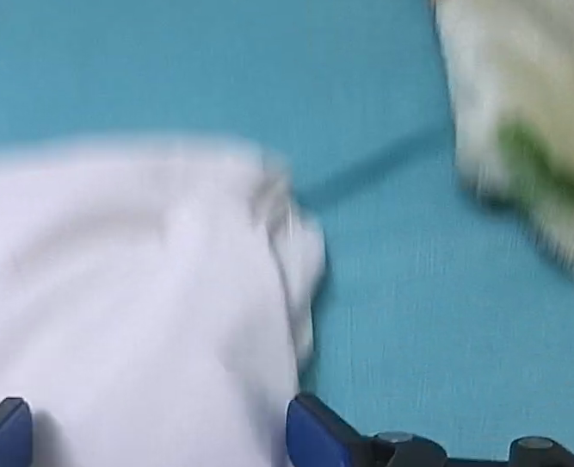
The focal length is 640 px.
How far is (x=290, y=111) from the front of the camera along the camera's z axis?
292mm

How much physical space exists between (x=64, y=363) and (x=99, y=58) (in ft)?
0.75

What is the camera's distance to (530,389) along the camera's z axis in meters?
0.20

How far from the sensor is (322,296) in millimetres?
227

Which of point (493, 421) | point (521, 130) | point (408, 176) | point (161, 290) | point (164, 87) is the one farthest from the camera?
point (164, 87)

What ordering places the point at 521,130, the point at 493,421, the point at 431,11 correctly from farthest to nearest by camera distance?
the point at 431,11
the point at 521,130
the point at 493,421

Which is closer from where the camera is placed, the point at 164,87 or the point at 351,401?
the point at 351,401

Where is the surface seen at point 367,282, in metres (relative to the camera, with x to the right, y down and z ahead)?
(0.029, 0.017, 0.230)

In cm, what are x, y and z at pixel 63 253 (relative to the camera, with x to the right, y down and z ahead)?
(-7.0, 0.6, 19.2)

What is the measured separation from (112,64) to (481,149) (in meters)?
0.20

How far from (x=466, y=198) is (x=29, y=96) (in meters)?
0.23

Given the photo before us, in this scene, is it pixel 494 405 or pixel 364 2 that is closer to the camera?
pixel 494 405

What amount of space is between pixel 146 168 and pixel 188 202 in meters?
0.03

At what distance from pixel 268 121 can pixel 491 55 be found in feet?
0.35

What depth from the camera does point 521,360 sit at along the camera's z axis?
8.18 inches

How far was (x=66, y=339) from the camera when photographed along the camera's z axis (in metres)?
0.16

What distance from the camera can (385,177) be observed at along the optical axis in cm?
26.2

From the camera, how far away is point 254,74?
0.31 meters

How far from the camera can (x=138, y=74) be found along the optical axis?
321mm

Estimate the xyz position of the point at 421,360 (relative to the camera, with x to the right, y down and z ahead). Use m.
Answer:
(0.046, 0.042, 0.210)

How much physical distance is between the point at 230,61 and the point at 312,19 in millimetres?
59

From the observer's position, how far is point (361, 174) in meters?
0.26

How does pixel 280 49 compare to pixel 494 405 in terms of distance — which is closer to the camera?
pixel 494 405
